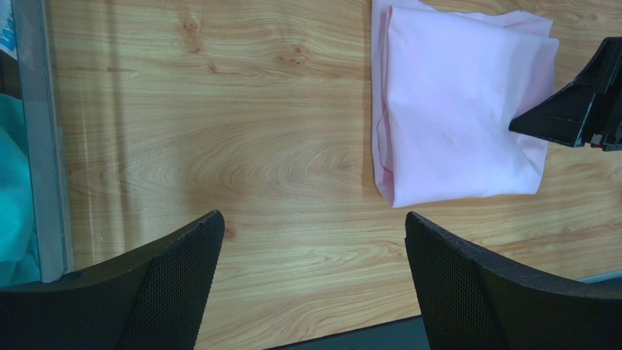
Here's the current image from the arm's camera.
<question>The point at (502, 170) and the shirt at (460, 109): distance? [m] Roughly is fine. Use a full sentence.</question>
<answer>The direct distance between the point at (502, 170) and the shirt at (460, 109) works out to 0.09 metres.</answer>
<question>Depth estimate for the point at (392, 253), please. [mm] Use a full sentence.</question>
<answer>Seen from the camera, the point at (392, 253) lies at a depth of 340 millimetres.</answer>
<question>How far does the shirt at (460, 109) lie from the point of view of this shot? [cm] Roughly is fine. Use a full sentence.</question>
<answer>The shirt at (460, 109) lies at roughly 33 centimetres from the camera.</answer>
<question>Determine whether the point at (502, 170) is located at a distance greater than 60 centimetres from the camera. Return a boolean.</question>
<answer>false</answer>
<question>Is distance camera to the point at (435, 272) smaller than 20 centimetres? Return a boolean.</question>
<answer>true</answer>
